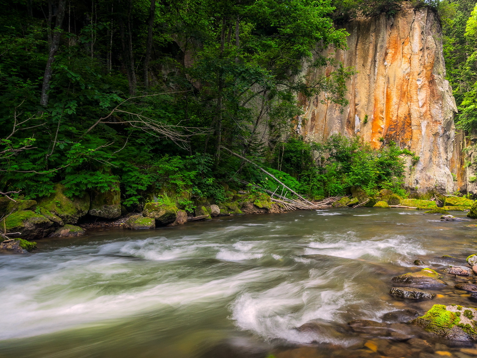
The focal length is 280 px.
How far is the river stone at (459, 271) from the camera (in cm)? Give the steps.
Endpoints: (446, 269), (470, 272)
Actual size ≈ 38.8 cm
Apparent size = √((470 - 446)² + (272 - 269)²) = 24 px
Depth = focal length · actual size / apparent size = 280 · 38.8 / 24 = 452.7 cm
